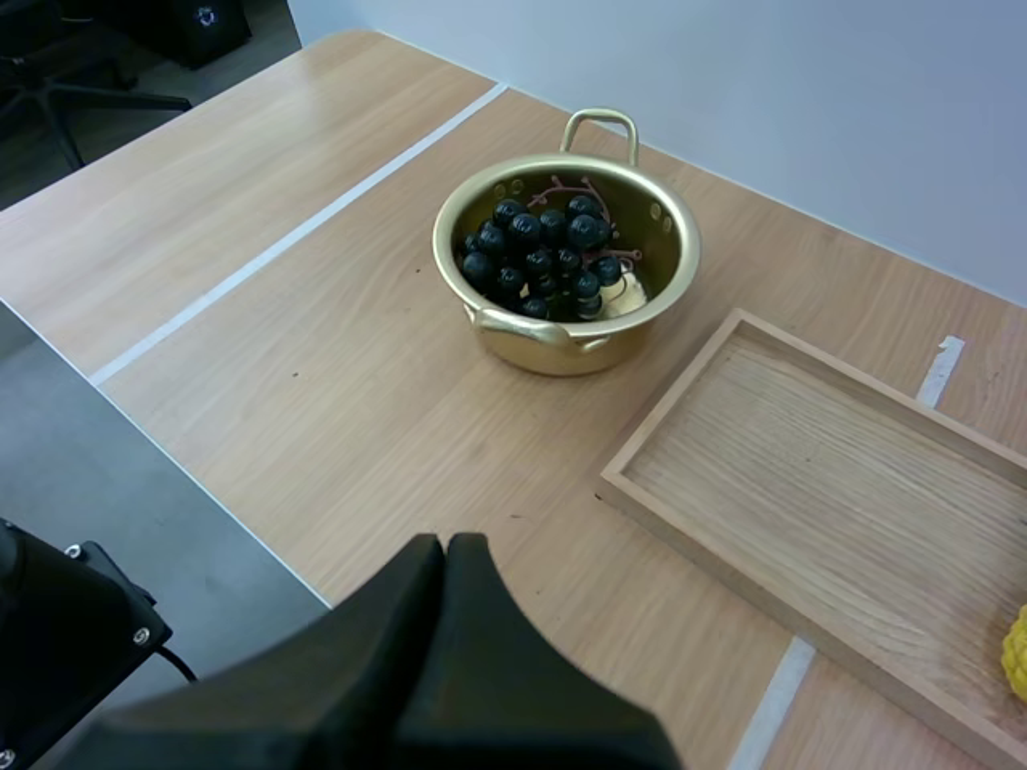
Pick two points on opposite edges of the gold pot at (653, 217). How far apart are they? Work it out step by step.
Real size: about 15.9 cm
Edge pixels: (515, 159), (632, 353)
Size in pixels = sqrt((632 - 515)^2 + (353 - 159)^2) = 227 px
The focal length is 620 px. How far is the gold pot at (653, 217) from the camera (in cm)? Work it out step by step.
Distance from the camera = focal length * real size / size in pixels = 620 * 15.9 / 227 = 43.4 cm
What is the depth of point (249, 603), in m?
1.090
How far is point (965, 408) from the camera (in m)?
0.396
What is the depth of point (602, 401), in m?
0.403
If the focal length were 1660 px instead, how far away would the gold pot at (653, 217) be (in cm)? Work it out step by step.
Distance from the camera = focal length * real size / size in pixels = 1660 * 15.9 / 227 = 116.3 cm
